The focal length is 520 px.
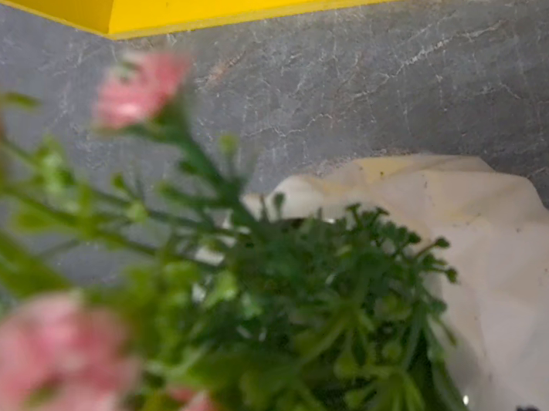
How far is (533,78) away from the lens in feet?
0.690

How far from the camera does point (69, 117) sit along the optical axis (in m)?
0.525

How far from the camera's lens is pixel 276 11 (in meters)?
0.334

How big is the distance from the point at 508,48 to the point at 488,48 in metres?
0.011

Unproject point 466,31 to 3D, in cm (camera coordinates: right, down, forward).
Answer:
(9.3, -8.1, 23.8)

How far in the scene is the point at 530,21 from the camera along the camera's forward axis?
213 millimetres

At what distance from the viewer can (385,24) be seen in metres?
0.276

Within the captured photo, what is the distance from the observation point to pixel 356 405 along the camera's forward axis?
0.086m

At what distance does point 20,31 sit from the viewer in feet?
2.047

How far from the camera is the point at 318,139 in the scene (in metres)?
0.306

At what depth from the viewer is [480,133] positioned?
0.751ft

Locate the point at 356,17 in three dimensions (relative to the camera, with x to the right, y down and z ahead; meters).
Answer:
(0.046, -0.101, 0.292)

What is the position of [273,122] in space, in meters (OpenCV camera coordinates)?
(0.002, -0.048, 0.335)
